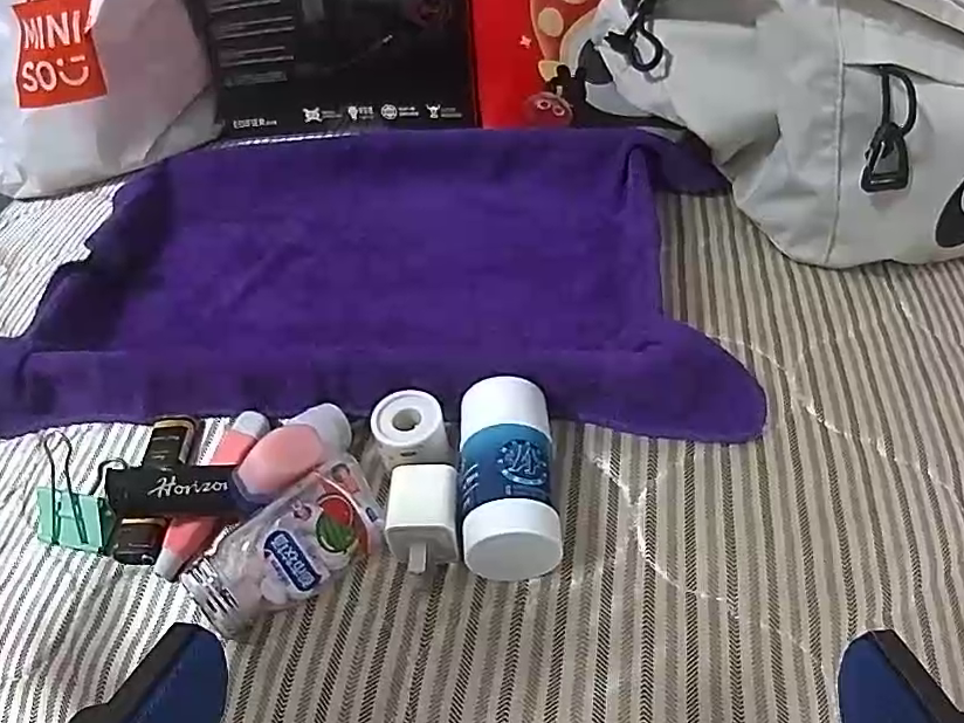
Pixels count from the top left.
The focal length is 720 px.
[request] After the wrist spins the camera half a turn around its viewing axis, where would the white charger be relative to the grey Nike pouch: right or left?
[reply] Right
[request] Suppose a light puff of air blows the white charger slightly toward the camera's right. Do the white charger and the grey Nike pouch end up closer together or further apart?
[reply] Closer together
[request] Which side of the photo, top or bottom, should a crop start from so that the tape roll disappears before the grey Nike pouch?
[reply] Bottom
